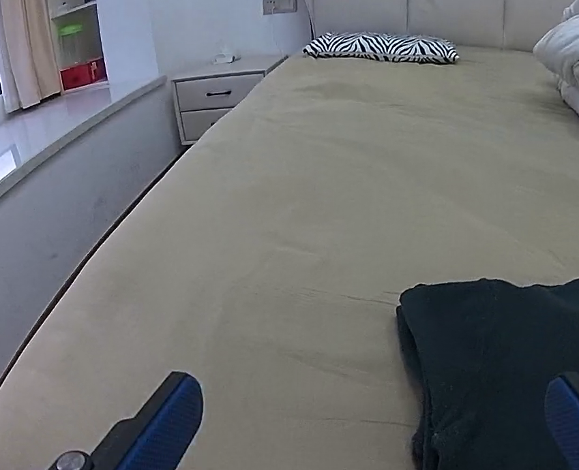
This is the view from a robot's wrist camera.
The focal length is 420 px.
> Find the nightstand and give the pixel.
x=218, y=97
> Next, the distance between pixel x=512, y=72 and pixel x=324, y=170. Answer in mm.
987 mm.
> Does the dark green garment at x=535, y=394 lie beyond 530 mm of the camera? Write 1 for yes and 0 for no.
0
> Check whether the camera can see a tape measure. Write 1 for yes and 0 for no.
0
> closer one? pixel x=249, y=246 / pixel x=76, y=427
Pixel x=76, y=427.
> Where in the image can you see the zebra-print pillow?
x=382, y=48
